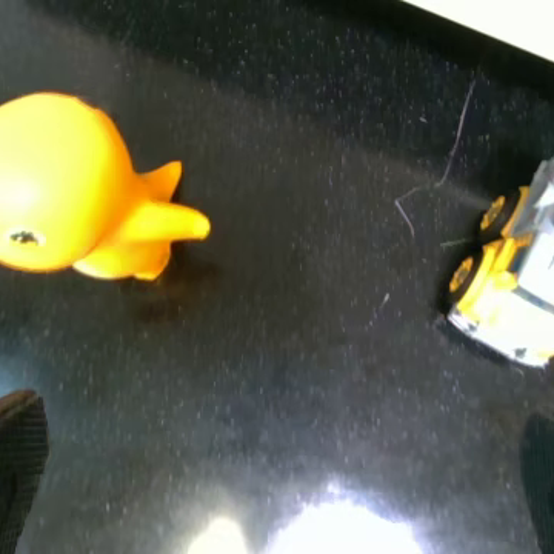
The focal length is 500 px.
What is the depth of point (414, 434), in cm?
28.1
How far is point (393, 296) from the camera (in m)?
0.297
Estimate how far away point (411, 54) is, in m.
0.329
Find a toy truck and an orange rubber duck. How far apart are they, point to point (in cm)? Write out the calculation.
Toy truck: pixel (545, 254), depth ≈ 23.2 cm
Orange rubber duck: pixel (60, 193), depth ≈ 17.6 cm
Offset in the image plane ≈ 20.5 cm
Depth offset = 23.2 − 17.6 = 5.6 cm
Straight-line distance = √(offset in the image plane² + depth offset²) = √(20.5² + 5.6²) = 21.3 cm
